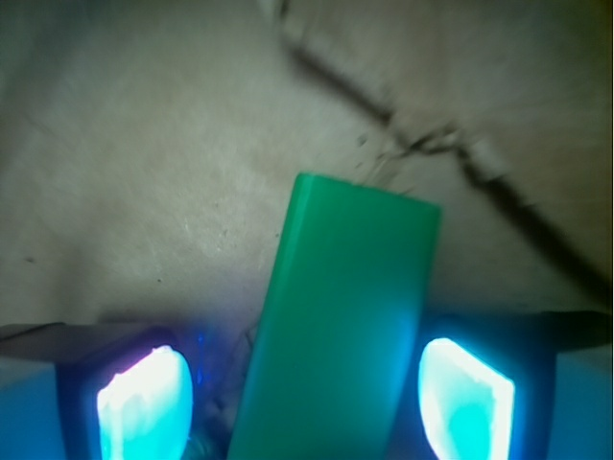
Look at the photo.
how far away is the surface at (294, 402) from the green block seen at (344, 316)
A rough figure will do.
From the green block seen at (344, 316) to the surface at (294, 402) it is 20mm.

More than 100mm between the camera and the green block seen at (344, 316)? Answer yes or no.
no

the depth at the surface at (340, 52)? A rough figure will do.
Measured from the camera, the surface at (340, 52) is 65mm away.

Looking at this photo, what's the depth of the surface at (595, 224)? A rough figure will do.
In camera coordinates, the surface at (595, 224) has a depth of 68mm.

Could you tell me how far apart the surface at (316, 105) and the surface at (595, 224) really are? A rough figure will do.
The surface at (316, 105) and the surface at (595, 224) are 72mm apart.

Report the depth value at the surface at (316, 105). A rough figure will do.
The surface at (316, 105) is at a depth of 73mm.

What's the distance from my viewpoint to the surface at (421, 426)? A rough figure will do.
The surface at (421, 426) appears at a camera distance of 72mm.

